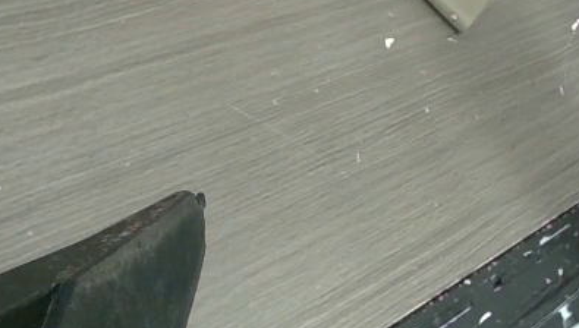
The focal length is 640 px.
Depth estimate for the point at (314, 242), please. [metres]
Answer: 0.433 m
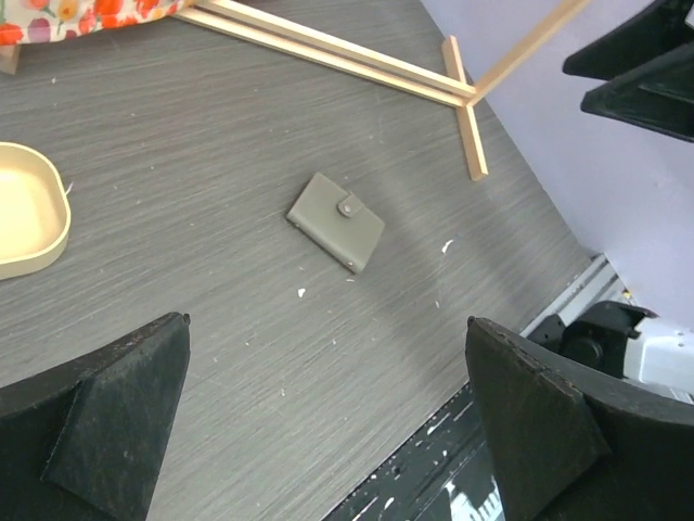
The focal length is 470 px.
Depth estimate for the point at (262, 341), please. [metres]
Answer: 0.456 m
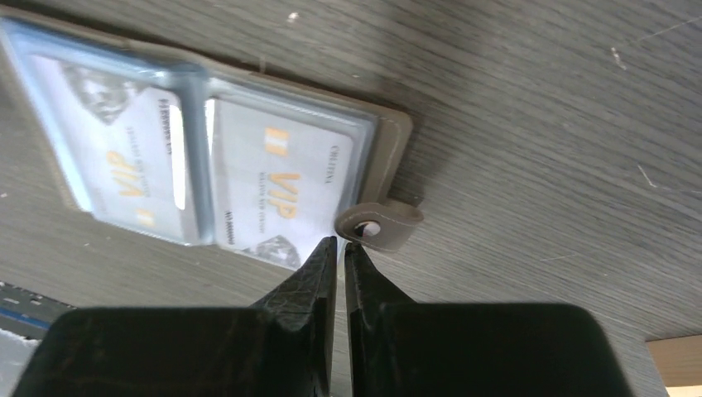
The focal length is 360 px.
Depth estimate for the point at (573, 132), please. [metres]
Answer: 0.116 m
